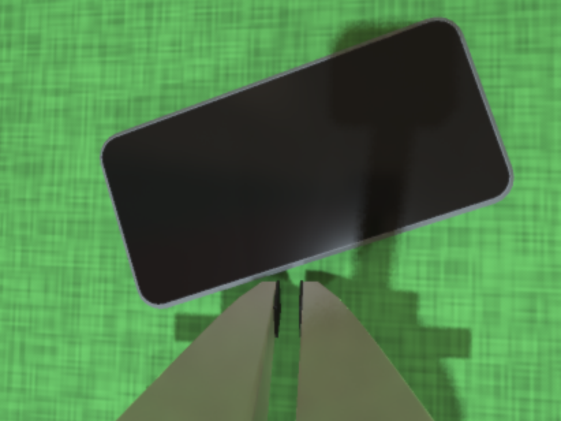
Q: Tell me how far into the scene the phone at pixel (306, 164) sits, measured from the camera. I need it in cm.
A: approx. 16.8 centimeters
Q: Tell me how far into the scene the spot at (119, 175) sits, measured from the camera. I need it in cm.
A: approx. 18.2 centimeters
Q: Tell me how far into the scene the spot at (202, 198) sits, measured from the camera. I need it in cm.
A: approx. 17.6 centimeters
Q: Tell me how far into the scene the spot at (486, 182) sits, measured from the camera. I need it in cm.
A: approx. 15.5 centimeters
